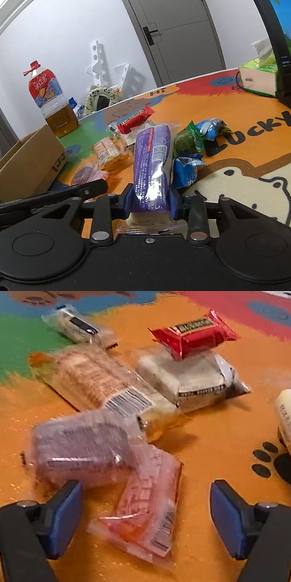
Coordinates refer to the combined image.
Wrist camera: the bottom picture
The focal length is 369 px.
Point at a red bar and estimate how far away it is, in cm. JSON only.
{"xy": [194, 333], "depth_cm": 24.4}
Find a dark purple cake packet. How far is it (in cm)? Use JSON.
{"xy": [80, 449], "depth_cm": 16.4}
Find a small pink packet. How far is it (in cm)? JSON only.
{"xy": [147, 506], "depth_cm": 15.1}
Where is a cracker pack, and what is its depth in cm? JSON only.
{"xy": [97, 380], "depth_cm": 21.7}
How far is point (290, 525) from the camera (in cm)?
9.0
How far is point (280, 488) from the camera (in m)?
0.211
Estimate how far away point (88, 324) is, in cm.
28.5
